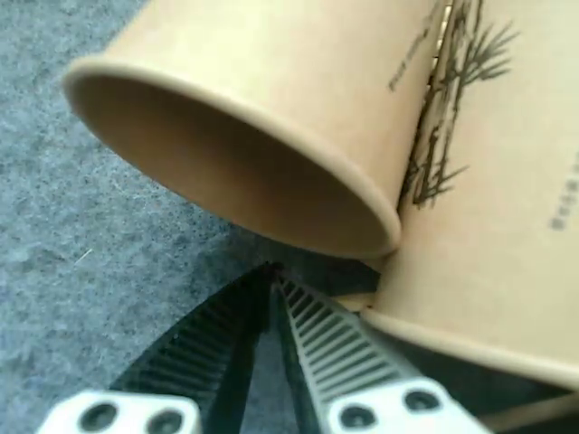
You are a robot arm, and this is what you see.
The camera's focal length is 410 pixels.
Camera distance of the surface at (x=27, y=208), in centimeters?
14.0 centimeters from the camera.
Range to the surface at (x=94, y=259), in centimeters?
13.6 centimeters.
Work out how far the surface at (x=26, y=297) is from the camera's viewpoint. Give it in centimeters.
I'd estimate 13.7 centimeters.
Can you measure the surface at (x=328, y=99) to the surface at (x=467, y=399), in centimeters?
It's about 10.6 centimeters.
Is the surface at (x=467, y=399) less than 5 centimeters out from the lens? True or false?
false
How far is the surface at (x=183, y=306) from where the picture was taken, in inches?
Roughly 5.2 inches.
